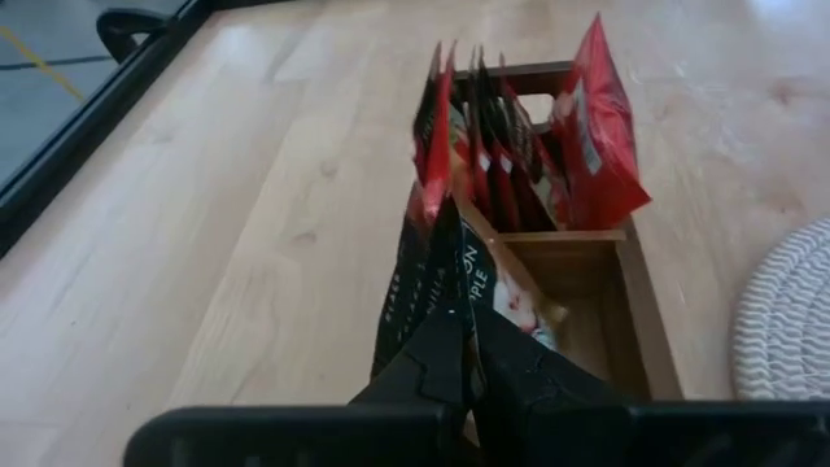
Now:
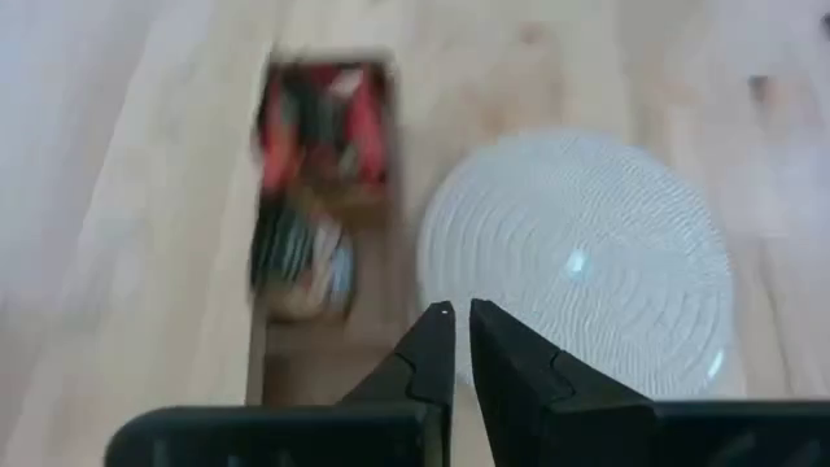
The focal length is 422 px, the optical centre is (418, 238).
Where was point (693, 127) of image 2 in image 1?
out of view
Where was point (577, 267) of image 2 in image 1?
out of view
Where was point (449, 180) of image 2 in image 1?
[763, 284]
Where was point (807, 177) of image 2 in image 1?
out of view
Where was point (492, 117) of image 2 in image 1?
[782, 188]
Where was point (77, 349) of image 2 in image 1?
out of view
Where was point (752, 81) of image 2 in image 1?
out of view
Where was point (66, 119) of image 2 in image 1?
[187, 232]
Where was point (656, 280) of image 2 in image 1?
out of view
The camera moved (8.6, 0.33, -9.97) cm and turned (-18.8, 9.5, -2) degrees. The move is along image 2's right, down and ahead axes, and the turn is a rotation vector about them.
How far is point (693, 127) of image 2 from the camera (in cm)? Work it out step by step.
Same point in image 1: out of view, so can't triangulate
Estimated depth ≈ 29.9 cm
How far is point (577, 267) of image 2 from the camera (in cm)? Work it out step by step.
Same point in image 1: out of view, so can't triangulate
Estimated depth ≈ 25.8 cm
